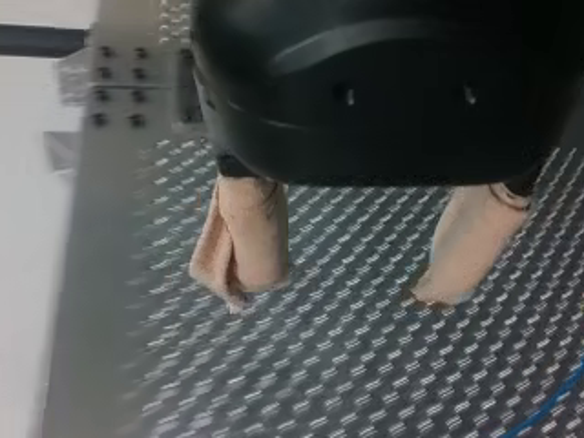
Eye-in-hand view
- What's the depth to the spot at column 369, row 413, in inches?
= 13.9
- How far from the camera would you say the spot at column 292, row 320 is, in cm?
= 38.7
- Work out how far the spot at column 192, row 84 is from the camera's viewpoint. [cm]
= 51.3
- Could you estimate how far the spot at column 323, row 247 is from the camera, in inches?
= 16.9
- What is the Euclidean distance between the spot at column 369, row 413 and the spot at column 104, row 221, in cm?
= 23.2
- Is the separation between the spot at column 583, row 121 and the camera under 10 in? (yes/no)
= no
